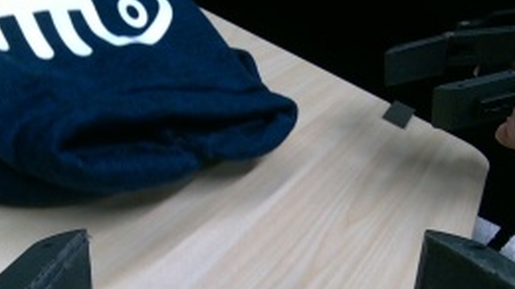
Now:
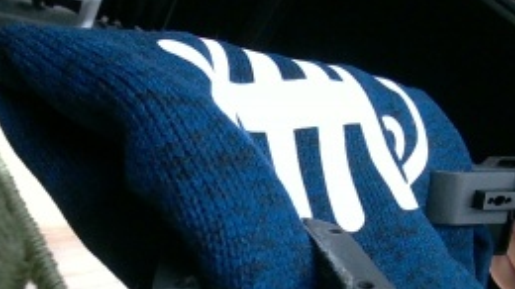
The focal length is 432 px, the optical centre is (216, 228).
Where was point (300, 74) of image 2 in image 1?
out of view
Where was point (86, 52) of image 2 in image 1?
moved
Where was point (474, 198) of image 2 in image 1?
moved
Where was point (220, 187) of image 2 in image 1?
moved
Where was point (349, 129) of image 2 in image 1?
moved
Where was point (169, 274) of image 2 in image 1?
on the gripper
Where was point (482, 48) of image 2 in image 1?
out of view
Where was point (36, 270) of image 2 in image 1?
out of view
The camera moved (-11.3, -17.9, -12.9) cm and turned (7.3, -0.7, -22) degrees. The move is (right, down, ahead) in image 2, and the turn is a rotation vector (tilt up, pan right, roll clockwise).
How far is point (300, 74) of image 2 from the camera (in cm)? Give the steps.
In image 1: out of view, so can't triangulate
Depth by eye ≈ 14.0 cm
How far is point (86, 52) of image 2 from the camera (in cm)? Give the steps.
In image 1: it moved, so can't triangulate
Depth by eye ≈ 8.7 cm
